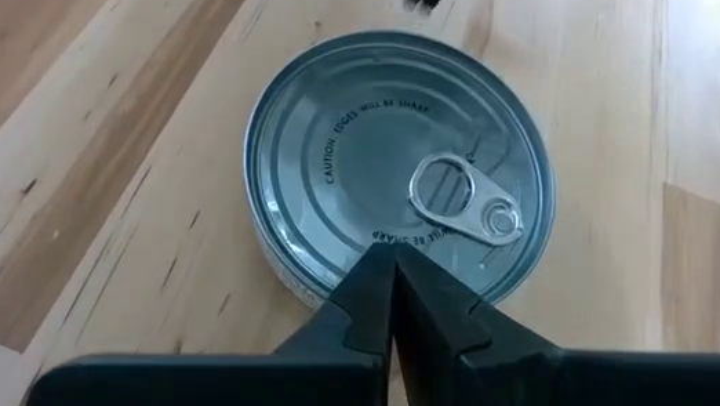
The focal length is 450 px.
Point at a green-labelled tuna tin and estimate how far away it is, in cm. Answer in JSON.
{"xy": [395, 156], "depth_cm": 12.4}
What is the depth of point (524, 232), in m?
0.116
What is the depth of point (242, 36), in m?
0.165
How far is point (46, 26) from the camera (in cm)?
15.3
